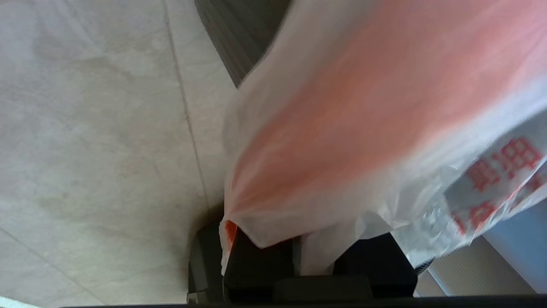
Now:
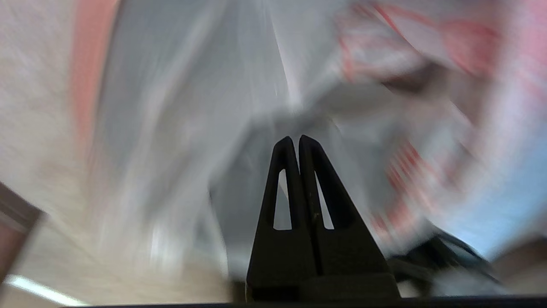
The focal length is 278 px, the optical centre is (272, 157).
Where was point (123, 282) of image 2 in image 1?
[52, 264]
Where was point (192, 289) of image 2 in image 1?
[141, 268]
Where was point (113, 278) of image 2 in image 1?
[39, 260]
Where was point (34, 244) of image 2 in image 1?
out of view
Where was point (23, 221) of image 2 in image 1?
out of view
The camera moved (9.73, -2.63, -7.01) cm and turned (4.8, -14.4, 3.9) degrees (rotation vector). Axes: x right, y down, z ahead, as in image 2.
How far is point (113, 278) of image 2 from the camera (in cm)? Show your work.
Match in image 1: (39, 260)
Lens distortion: small
Without the rotation = (39, 260) rotated by (-4.8, 14.4, -3.9) degrees = (140, 281)
Parallax in x = 140 - 113 = 27 px
Pixels from centre = 140 - 272 = -132 px
Depth = (focal length × move right - pixels from centre × move ahead) / parallax = (278 × 9.73 - (-132) × (-7.01)) / 27 = (2704.94 - 925.32) / 27 = 1779.62 / 27 = 65.9 cm
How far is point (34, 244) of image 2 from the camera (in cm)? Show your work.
Match in image 1: out of view, so can't triangulate
Depth ≈ 52.5 cm
